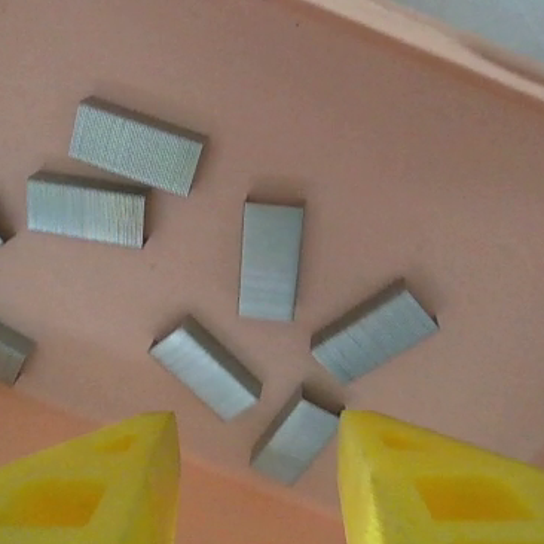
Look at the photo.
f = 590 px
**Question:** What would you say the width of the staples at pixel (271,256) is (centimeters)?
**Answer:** 1.3 cm.

